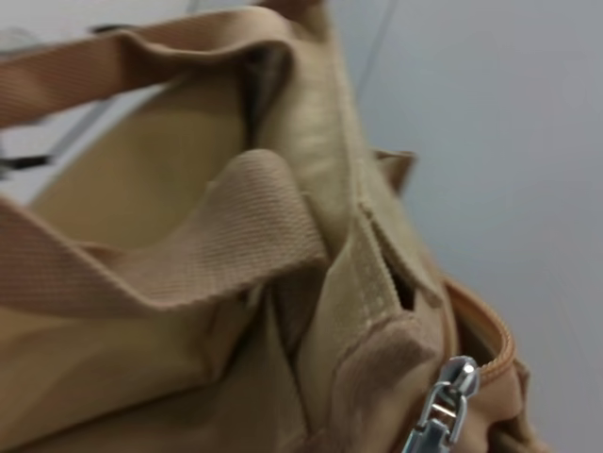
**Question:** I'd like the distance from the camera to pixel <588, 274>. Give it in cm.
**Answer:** about 51.7 cm

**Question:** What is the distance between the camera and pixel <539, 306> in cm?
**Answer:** about 53.4 cm

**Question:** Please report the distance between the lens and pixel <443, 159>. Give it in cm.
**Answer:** about 62.8 cm

